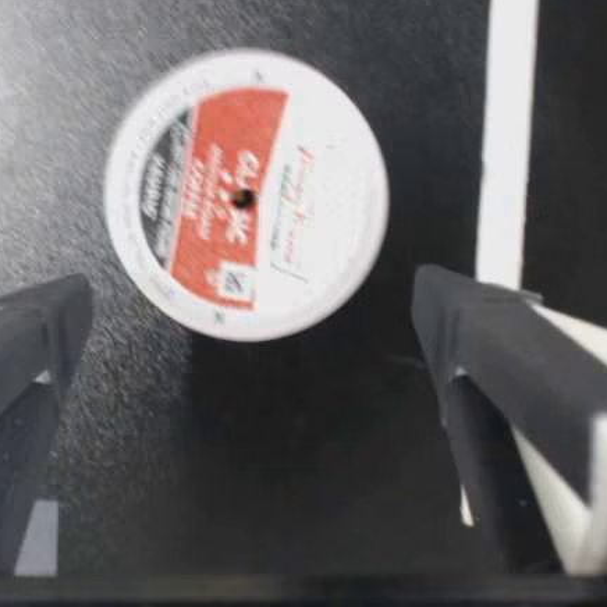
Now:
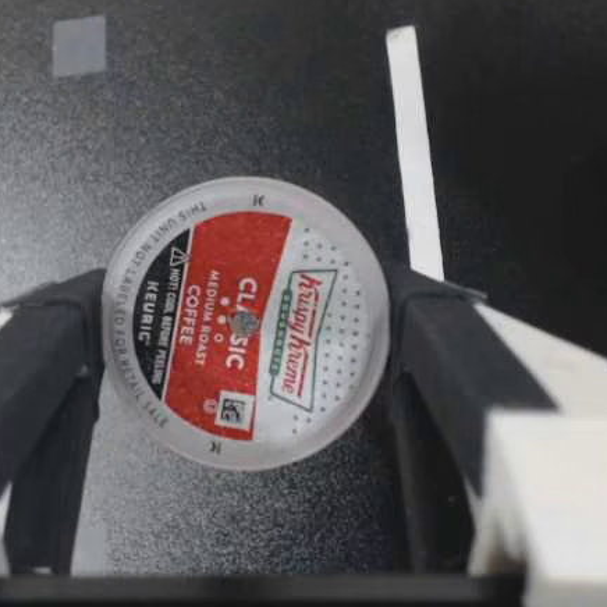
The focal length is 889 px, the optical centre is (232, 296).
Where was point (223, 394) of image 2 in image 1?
moved
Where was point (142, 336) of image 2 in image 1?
moved
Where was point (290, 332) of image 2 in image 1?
moved
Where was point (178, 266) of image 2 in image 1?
moved
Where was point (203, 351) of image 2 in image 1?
moved
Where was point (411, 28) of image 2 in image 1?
out of view
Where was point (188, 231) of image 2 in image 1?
moved
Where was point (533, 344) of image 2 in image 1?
on the gripper
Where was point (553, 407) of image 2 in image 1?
on the gripper
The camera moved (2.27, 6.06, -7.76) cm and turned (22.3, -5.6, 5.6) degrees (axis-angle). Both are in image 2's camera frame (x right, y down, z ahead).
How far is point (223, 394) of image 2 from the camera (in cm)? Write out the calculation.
Same point in image 1: it moved, so can't triangulate
Depth ≈ 12.1 cm
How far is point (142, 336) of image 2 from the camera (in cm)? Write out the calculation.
Same point in image 1: it moved, so can't triangulate
Depth ≈ 12.1 cm
